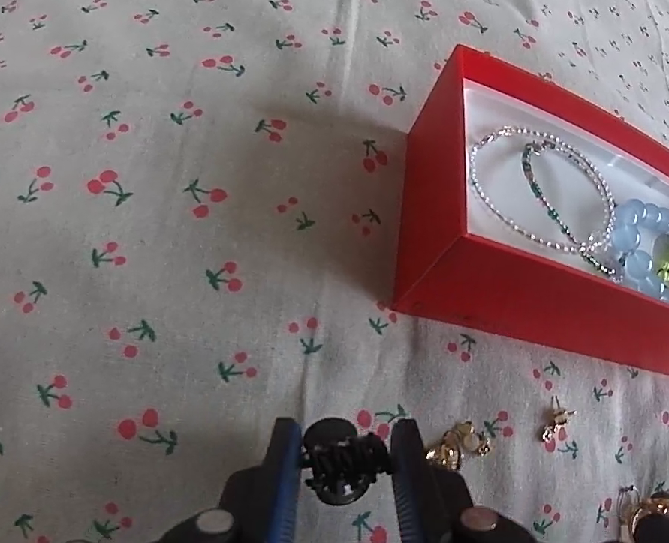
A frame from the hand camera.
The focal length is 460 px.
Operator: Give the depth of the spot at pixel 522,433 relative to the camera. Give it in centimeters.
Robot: About 16.0 cm
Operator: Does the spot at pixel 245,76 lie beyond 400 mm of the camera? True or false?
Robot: False
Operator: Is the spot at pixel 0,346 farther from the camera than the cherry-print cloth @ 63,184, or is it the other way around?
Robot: The cherry-print cloth @ 63,184
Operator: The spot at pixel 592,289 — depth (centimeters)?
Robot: About 13.1 cm
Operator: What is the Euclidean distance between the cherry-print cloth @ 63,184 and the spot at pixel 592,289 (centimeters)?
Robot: About 18.6 cm
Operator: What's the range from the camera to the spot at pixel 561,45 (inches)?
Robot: About 10.7 in
